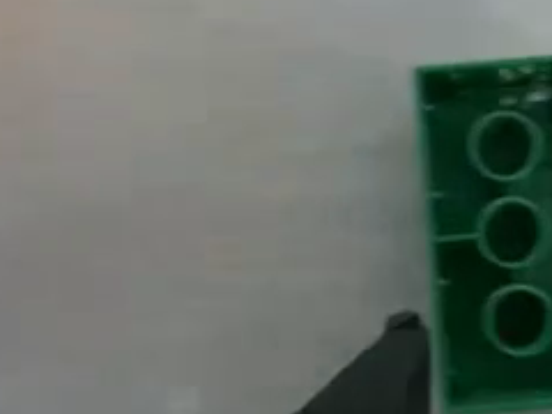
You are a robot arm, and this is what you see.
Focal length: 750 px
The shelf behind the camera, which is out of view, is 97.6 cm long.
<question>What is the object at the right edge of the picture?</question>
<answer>It is a green plastic toy building brick with its hollow underside showing.</answer>
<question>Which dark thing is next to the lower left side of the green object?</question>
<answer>A black, pointed part that looks like a gripper finger is next to it.</answer>
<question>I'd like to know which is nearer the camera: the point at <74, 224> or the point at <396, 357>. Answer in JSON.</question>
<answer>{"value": "point at <396, 357>"}</answer>
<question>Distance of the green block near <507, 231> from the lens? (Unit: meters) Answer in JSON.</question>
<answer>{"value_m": 0.122}</answer>
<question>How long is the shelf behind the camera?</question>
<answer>The shelf behind the camera is 97.6 cm long.</answer>
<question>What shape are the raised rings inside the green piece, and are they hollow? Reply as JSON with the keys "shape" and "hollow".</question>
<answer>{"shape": "round", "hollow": true}</answer>
